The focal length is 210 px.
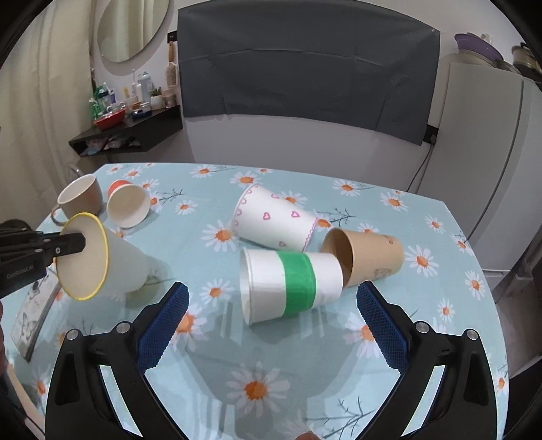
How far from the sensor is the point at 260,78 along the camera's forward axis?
0.730 meters

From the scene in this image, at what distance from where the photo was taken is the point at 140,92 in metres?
0.784

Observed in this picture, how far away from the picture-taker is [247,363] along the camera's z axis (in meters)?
0.160

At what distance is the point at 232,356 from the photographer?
0.539 feet

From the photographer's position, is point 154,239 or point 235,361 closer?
point 235,361

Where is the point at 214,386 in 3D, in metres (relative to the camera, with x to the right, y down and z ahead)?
(-0.051, 0.150, 0.139)

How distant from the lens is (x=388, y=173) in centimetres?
88.1

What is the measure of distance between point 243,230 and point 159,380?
0.195m

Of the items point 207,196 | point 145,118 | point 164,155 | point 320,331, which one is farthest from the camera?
point 164,155

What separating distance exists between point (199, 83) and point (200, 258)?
2.926 feet

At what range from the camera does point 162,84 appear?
2.573ft

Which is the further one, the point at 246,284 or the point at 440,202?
the point at 440,202

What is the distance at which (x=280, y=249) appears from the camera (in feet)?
0.807

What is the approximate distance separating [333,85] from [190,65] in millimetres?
649

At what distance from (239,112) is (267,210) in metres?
0.786

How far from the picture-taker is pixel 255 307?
6.11 inches

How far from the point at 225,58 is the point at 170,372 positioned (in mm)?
1007

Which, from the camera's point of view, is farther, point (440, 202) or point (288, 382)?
point (440, 202)

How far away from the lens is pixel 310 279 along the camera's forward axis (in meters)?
0.173

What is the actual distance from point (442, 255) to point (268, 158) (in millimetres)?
849

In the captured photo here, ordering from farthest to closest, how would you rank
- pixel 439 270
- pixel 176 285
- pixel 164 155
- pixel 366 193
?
pixel 164 155 > pixel 366 193 > pixel 439 270 > pixel 176 285

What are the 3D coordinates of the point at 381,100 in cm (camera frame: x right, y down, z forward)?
(45.9, -50.0, 67.9)

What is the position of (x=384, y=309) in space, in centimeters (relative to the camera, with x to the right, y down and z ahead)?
(5.1, 4.0, 7.9)
